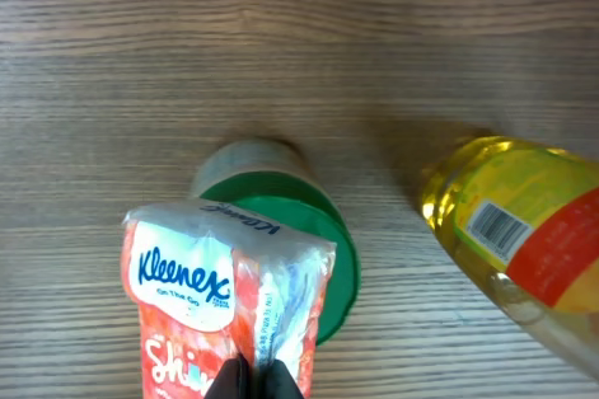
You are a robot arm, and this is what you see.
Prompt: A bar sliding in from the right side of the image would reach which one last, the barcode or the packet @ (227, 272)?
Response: the packet

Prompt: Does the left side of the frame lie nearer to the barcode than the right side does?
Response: no

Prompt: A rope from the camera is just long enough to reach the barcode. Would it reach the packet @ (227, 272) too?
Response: yes

